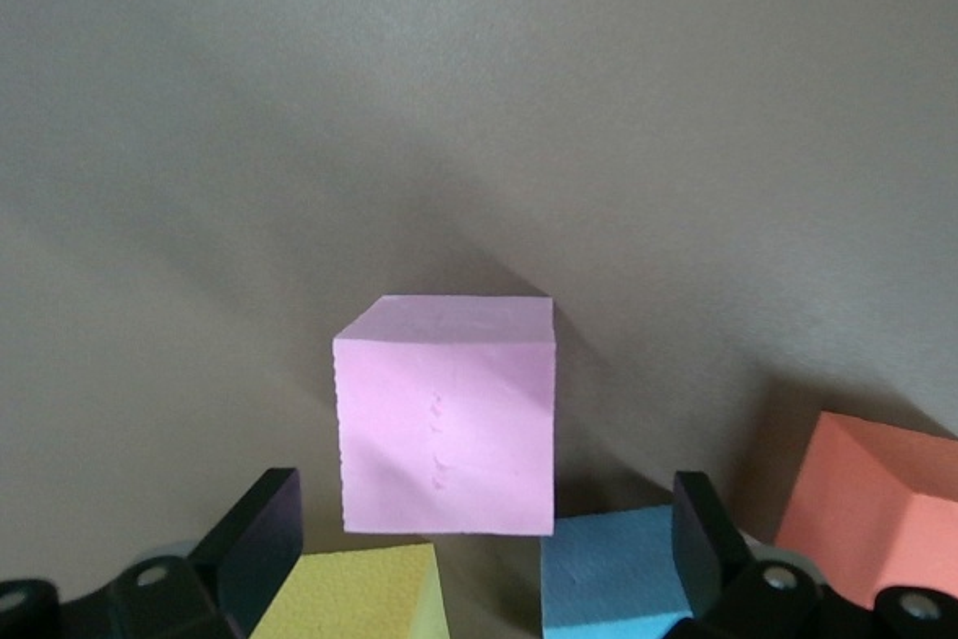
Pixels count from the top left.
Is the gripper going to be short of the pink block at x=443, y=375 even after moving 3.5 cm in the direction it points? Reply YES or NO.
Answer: NO
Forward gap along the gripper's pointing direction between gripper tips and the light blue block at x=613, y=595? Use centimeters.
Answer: 3.5
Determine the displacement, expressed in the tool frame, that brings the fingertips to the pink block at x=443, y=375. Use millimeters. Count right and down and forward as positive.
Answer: [-13, -31, 15]
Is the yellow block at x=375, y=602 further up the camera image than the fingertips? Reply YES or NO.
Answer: NO
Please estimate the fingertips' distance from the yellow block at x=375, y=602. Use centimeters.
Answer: 9.2
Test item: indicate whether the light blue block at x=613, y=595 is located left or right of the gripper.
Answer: right
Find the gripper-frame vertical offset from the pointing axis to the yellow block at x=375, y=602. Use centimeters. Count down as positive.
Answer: 6.1
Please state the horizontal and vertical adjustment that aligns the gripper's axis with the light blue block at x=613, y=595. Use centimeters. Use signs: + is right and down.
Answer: [3.8, 4.7]
